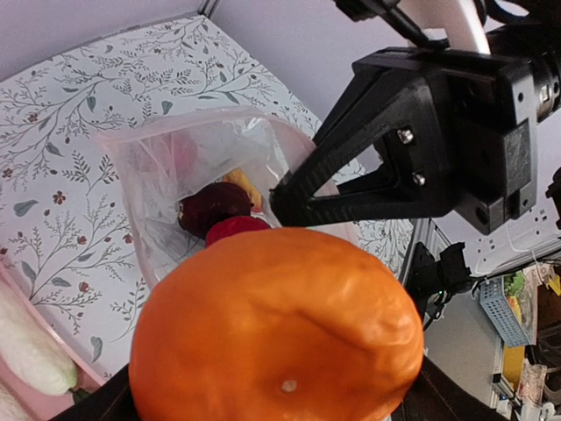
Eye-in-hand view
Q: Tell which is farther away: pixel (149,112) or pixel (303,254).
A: pixel (149,112)
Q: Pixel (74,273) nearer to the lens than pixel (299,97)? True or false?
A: true
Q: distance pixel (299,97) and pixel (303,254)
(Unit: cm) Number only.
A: 66.2
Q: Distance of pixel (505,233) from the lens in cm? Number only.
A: 35.9
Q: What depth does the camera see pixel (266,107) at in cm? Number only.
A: 54.7
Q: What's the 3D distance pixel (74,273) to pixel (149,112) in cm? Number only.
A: 25.5
